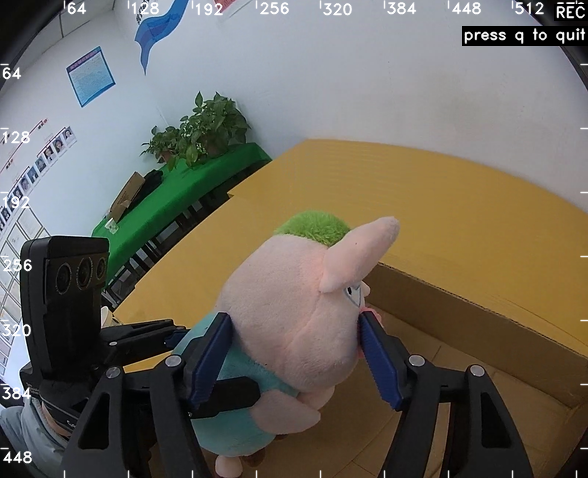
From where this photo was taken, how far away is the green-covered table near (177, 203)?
The camera sees the green-covered table near (177, 203) at a depth of 91.4 cm.
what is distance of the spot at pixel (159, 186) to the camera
The spot at pixel (159, 186) has a depth from the camera of 122.2 cm.
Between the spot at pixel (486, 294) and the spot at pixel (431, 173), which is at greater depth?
Between the spot at pixel (486, 294) and the spot at pixel (431, 173), the more distant from the lens is the spot at pixel (431, 173).
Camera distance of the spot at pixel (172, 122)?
The spot at pixel (172, 122) lies at roughly 159.2 cm from the camera.
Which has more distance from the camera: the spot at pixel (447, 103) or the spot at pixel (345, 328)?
From the camera's viewpoint, the farther of the spot at pixel (345, 328) and the spot at pixel (447, 103) is the spot at pixel (447, 103).
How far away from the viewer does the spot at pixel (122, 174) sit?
By my estimate, the spot at pixel (122, 174) is 163.0 cm from the camera.
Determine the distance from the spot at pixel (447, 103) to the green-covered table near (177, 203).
The spot at pixel (447, 103) and the green-covered table near (177, 203) are 107.5 cm apart.
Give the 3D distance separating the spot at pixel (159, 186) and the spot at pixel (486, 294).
The distance of the spot at pixel (159, 186) from the spot at pixel (486, 294) is about 158.8 cm.
